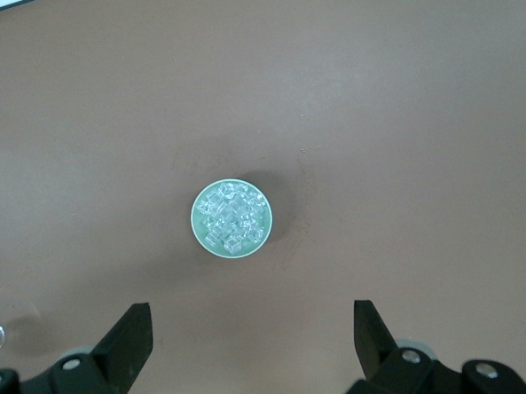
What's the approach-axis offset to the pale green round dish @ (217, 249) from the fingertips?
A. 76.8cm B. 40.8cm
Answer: B.
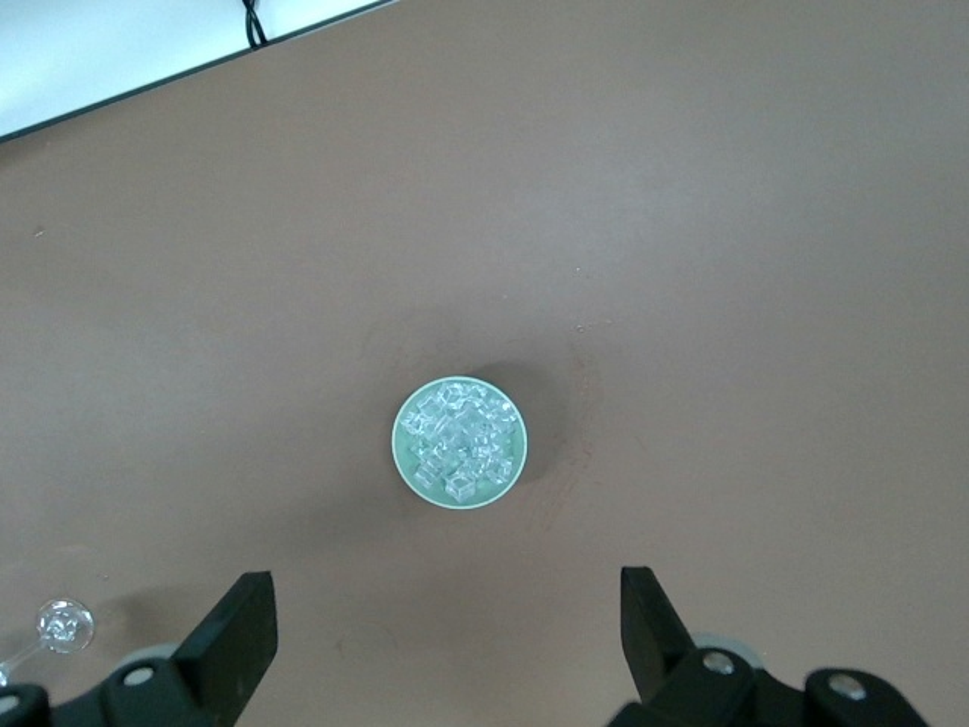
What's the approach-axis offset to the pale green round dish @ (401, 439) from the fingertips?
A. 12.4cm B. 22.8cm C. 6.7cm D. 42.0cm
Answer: D.
